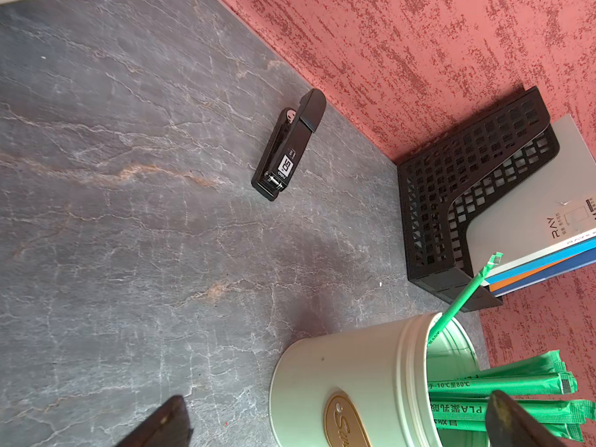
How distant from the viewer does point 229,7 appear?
454mm

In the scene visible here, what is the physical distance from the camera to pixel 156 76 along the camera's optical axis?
31.1cm

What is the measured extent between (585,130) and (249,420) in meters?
0.795

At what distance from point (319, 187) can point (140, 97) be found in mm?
225

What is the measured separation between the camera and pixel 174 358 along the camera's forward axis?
23.5cm

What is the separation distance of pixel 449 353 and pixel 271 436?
171mm

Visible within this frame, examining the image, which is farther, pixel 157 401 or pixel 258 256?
pixel 258 256

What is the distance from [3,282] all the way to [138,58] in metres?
0.207

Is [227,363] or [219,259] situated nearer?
[227,363]

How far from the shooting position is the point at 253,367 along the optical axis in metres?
0.272

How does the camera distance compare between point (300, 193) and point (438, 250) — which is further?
point (438, 250)

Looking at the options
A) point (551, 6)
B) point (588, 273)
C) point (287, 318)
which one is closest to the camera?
point (287, 318)

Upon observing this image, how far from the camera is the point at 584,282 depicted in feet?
2.036

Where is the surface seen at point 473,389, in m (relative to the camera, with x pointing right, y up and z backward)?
(0.138, -0.123, -0.215)

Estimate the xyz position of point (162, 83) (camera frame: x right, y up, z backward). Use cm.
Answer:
(-12.6, 12.4, -31.3)

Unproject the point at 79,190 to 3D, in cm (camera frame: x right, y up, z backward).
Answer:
(-15.1, 2.1, -23.5)

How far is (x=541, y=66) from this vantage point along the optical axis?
46.5 centimetres

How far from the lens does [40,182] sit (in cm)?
22.2

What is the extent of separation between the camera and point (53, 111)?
0.243 meters

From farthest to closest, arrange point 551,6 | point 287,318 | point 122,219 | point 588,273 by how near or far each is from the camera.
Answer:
point 588,273, point 551,6, point 287,318, point 122,219

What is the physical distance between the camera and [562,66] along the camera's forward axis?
1.508ft

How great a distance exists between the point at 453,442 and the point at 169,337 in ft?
0.766

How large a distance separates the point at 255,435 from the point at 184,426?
0.191m
